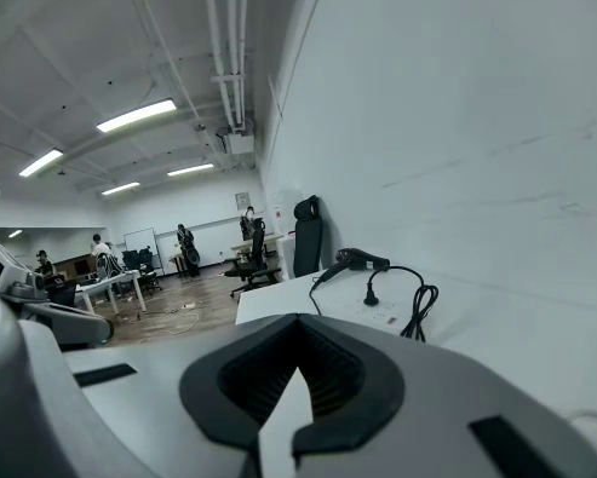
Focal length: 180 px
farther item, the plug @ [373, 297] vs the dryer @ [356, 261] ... the dryer
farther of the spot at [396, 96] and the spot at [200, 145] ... the spot at [200, 145]
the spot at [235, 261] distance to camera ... 258cm
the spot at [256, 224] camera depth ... 266cm
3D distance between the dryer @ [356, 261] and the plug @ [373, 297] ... 30cm
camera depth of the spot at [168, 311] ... 257cm
